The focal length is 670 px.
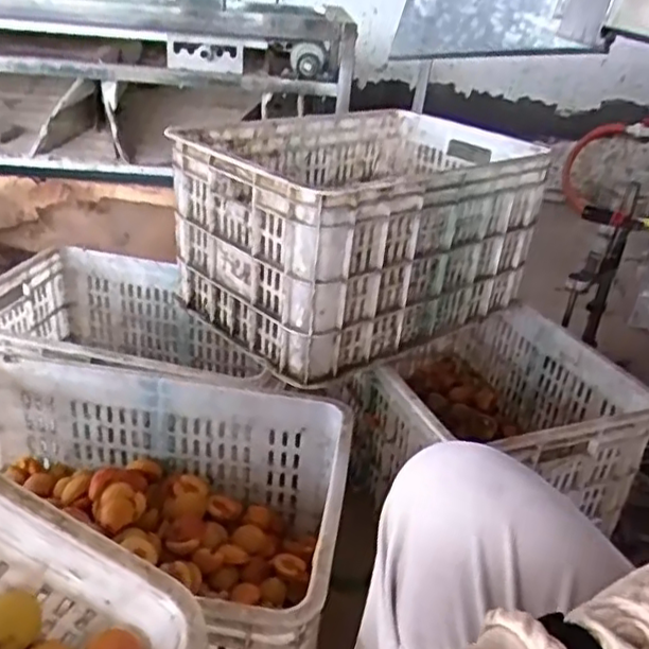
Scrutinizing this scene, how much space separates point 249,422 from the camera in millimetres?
913

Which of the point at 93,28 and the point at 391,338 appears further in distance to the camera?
the point at 93,28

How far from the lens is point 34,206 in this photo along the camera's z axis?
1.718m

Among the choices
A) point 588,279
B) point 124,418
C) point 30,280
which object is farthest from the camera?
point 588,279

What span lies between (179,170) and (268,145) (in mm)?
205

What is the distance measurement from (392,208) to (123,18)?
133.7cm

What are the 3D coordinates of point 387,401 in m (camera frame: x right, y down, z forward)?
(0.095, 0.116, 1.010)

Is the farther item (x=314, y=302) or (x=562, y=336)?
(x=562, y=336)

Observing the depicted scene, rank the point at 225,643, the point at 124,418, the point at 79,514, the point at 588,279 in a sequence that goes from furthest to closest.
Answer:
the point at 588,279 > the point at 124,418 > the point at 79,514 > the point at 225,643

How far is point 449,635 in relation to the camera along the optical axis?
430mm

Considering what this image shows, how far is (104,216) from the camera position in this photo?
174.8 centimetres

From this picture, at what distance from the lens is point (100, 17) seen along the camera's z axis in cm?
188.0

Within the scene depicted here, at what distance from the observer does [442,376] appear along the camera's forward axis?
1.392 metres

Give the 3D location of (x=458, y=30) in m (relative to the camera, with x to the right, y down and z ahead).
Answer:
(0.211, -0.463, 1.055)

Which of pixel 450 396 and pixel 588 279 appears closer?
pixel 450 396

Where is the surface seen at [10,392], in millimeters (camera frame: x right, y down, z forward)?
(-441, 96, 941)

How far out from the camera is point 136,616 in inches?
18.47

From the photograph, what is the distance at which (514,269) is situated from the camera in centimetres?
117.1

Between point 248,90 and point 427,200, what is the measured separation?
1.073 metres

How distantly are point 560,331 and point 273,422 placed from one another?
52.4 centimetres

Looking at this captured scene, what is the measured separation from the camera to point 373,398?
107.8 centimetres

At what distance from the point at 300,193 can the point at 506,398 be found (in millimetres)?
731

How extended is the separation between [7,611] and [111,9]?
1799 millimetres
